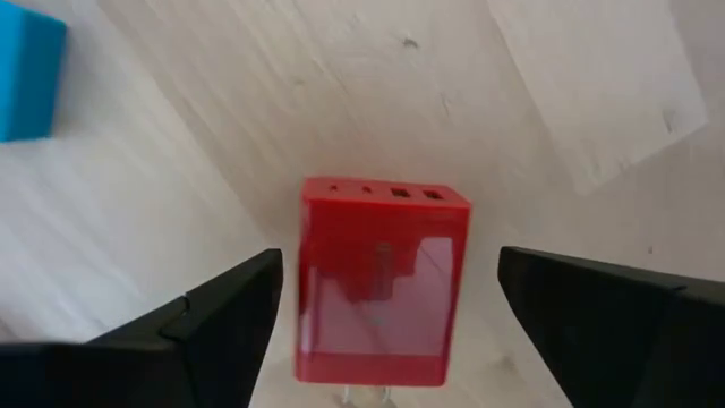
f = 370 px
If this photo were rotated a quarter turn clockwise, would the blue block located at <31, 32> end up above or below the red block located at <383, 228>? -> above
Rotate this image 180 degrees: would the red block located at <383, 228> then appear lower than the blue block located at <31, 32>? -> no
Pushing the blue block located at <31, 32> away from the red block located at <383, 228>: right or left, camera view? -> left
